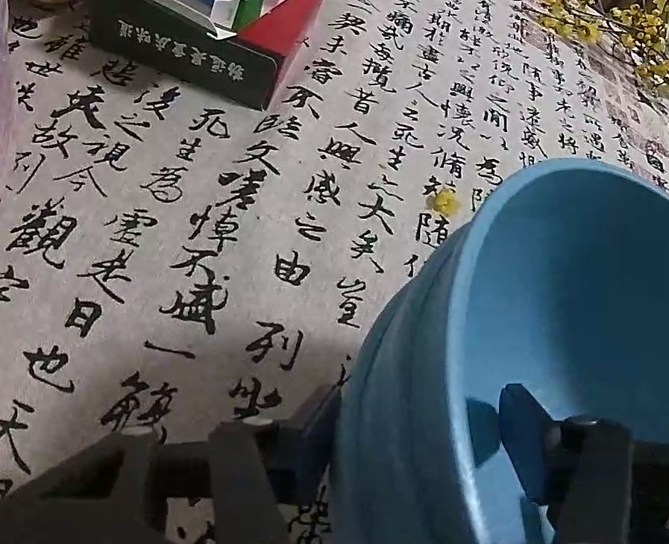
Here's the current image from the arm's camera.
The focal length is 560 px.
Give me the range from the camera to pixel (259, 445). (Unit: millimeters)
97 millimeters.

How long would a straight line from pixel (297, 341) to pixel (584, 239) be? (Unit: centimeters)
11.2 centimeters.

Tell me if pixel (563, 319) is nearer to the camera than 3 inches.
No.

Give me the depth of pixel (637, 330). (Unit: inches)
7.0 inches.

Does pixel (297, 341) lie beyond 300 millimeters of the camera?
No.

